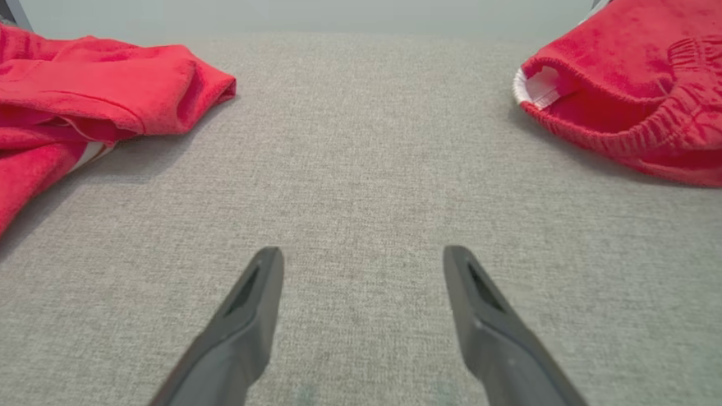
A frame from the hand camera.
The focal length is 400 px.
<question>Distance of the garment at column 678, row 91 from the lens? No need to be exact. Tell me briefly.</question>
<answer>Somewhere near 0.19m.</answer>
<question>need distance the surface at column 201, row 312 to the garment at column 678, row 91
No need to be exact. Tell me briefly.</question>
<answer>About 0.24m apart.</answer>
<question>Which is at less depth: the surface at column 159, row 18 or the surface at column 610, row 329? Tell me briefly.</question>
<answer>That's the surface at column 610, row 329.</answer>
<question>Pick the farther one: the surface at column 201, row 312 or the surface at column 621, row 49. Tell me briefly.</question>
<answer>The surface at column 621, row 49 is further.</answer>
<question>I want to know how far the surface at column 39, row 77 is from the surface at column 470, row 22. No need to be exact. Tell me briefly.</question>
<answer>approx 0.62m</answer>
